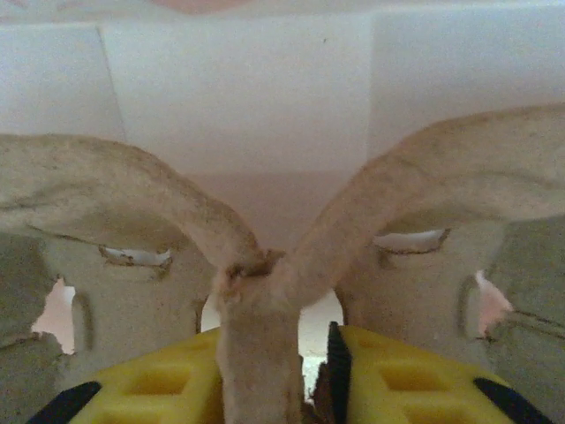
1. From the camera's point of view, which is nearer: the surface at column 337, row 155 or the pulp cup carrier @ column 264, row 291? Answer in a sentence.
The pulp cup carrier @ column 264, row 291 is closer.
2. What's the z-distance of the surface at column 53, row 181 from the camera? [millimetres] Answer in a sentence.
The camera is 61 millimeters from the surface at column 53, row 181.
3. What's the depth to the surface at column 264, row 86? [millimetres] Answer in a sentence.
I'd estimate 99 millimeters.
